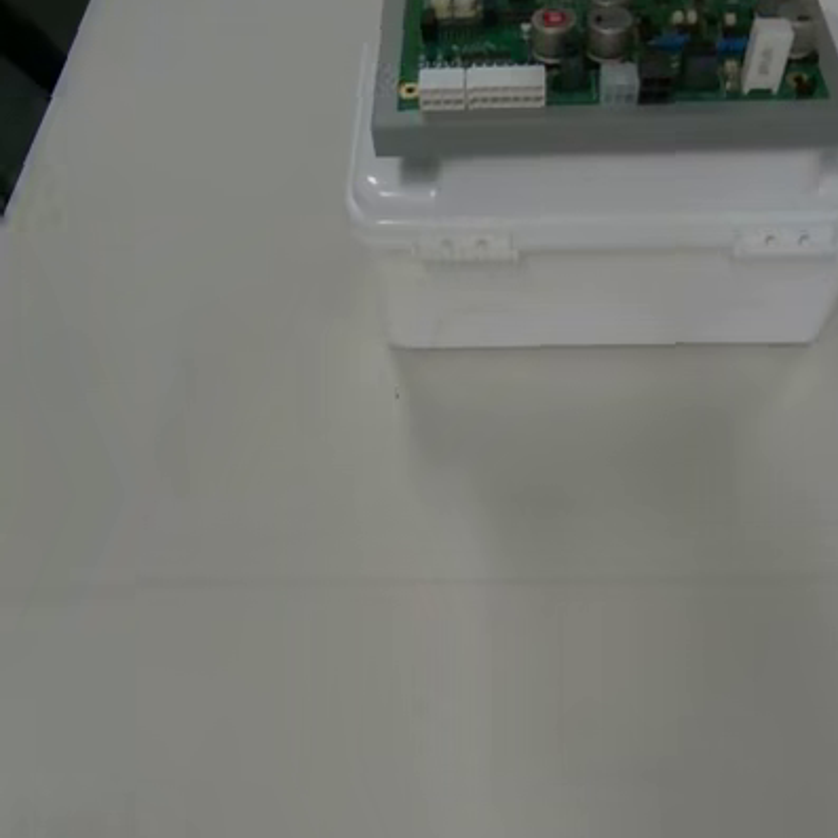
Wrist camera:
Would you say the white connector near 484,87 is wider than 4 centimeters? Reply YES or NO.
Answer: NO
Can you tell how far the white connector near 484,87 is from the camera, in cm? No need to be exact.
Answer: The white connector near 484,87 lies at roughly 32 centimeters from the camera.
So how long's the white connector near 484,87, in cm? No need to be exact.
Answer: From one end to the other, the white connector near 484,87 is roughly 3 centimeters.
